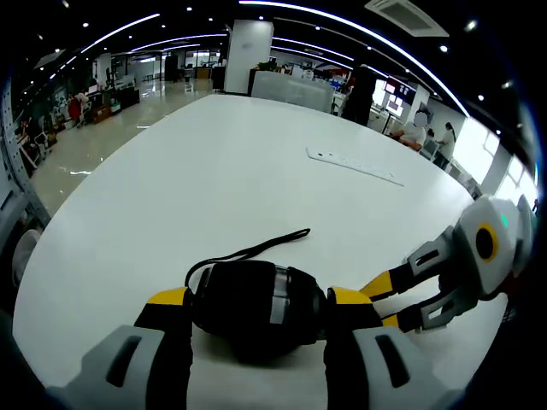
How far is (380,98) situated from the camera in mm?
3806

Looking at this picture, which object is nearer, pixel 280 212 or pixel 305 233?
pixel 305 233

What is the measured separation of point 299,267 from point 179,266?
0.14m

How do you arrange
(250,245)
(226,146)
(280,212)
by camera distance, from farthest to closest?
(226,146) > (280,212) > (250,245)

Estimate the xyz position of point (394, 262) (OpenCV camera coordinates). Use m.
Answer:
(0.196, 0.081, 0.218)

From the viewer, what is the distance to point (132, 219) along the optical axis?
0.21 m

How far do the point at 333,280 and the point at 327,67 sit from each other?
6.16 meters

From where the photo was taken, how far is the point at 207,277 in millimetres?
103

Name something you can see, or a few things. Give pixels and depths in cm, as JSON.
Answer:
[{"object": "black tape measure", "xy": [249, 297], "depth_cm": 8.6}]

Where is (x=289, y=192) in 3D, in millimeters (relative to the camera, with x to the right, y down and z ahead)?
(38, -28, 293)

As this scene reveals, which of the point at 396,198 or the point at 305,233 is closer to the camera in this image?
the point at 305,233

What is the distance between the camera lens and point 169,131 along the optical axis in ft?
1.37

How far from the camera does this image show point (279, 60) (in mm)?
4076

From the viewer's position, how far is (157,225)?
0.21m

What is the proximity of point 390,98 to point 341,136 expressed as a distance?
220.43 inches

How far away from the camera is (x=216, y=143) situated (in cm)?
38.1

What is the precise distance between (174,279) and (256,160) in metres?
0.27

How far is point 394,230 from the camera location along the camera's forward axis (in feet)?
0.88
